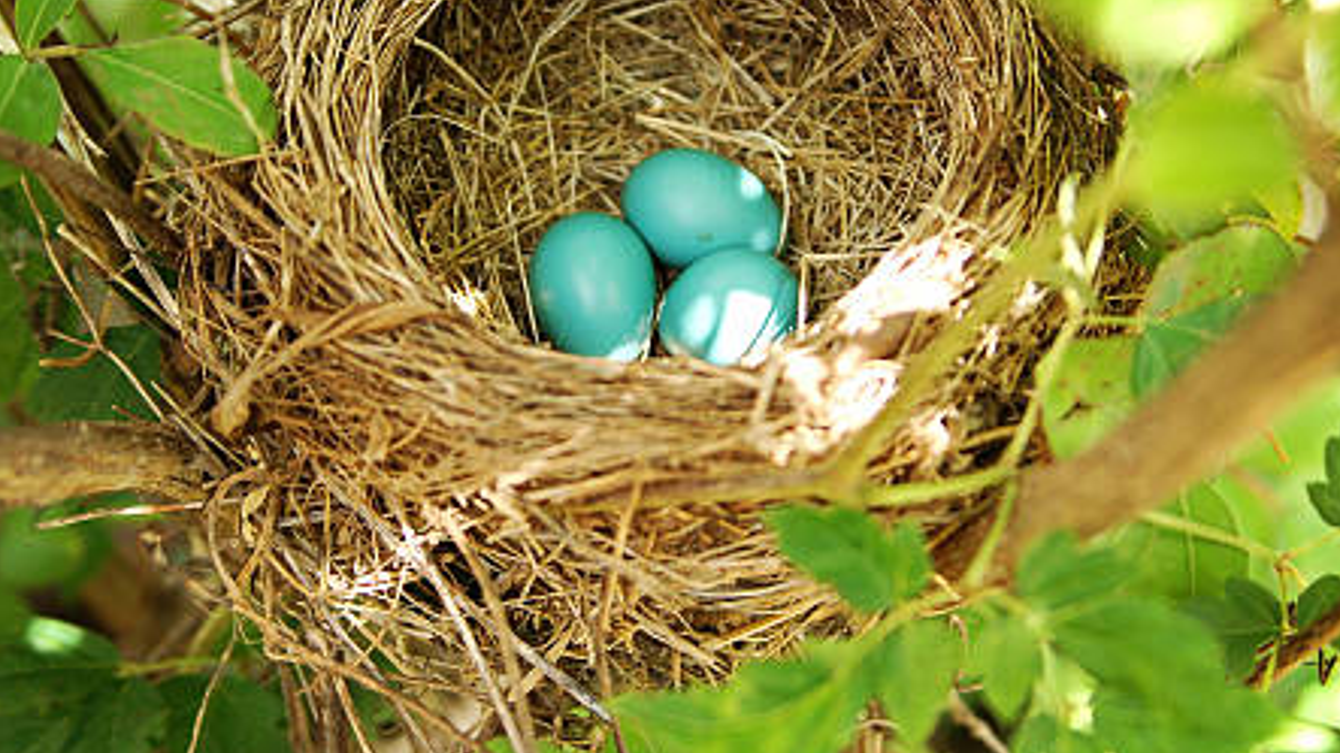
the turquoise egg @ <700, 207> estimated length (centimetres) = 3.1
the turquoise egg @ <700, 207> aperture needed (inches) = 0.9
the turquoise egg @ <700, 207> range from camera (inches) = 13.8
